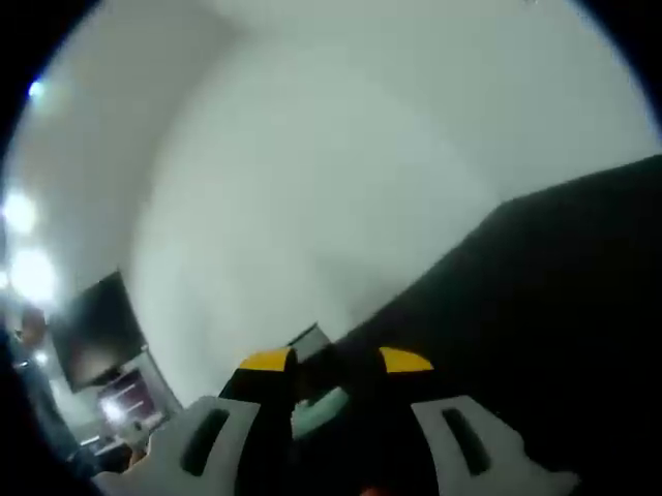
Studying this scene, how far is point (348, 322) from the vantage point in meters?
0.691

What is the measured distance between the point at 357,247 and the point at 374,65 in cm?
56.4

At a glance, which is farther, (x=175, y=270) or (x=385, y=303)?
(x=175, y=270)

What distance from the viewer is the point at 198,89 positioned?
2.656ft

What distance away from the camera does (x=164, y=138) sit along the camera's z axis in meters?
0.952

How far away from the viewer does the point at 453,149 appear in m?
0.480

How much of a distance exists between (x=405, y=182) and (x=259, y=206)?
1.660 ft

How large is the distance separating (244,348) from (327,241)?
684 mm

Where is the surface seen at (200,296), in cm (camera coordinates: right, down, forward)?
(-68.5, 24.4, 97.0)

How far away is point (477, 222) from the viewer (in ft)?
1.644

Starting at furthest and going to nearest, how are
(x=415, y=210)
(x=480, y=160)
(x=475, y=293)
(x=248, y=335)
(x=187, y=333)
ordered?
1. (x=187, y=333)
2. (x=248, y=335)
3. (x=415, y=210)
4. (x=480, y=160)
5. (x=475, y=293)

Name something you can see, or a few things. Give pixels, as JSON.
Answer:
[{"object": "teal handle", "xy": [319, 405]}]

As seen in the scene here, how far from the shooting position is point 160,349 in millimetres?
1429

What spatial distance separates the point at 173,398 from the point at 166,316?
4.499 feet

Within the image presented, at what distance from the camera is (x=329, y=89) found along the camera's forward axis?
58.9 cm

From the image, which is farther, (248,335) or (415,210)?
(248,335)

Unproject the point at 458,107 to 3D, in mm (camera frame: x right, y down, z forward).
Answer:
(290, -324, 361)

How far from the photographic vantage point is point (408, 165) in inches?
21.69
